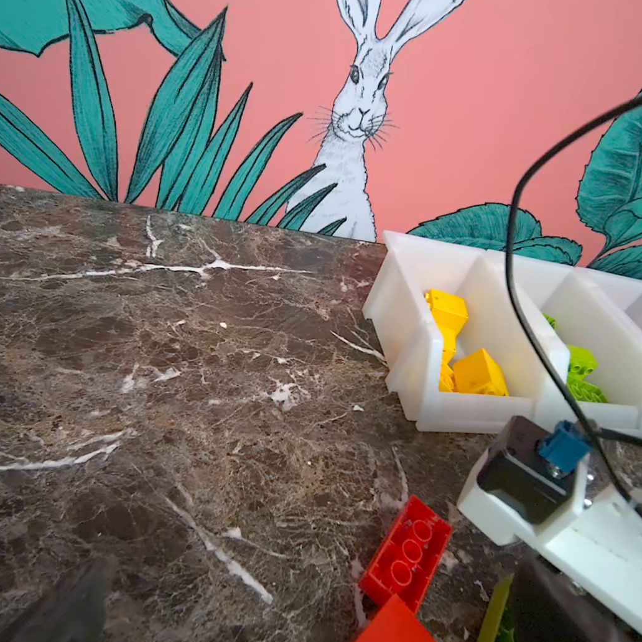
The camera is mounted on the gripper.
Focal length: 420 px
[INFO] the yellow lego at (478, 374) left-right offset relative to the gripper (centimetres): right: 15.2
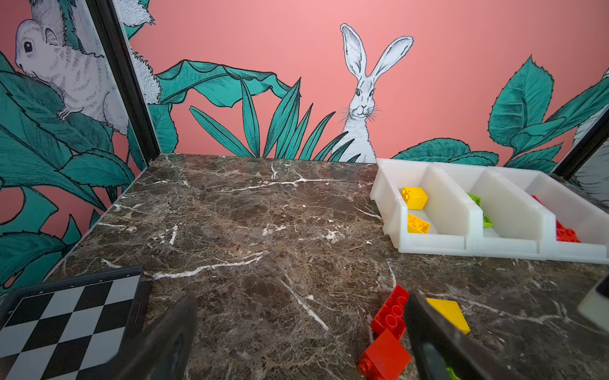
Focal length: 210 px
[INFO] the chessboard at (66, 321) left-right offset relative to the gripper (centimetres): left: 23.1
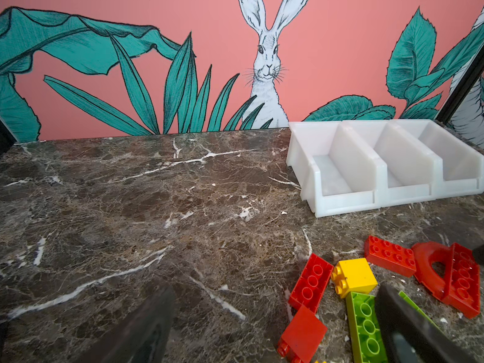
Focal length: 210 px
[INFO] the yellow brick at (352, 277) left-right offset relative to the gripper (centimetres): right: 9.9
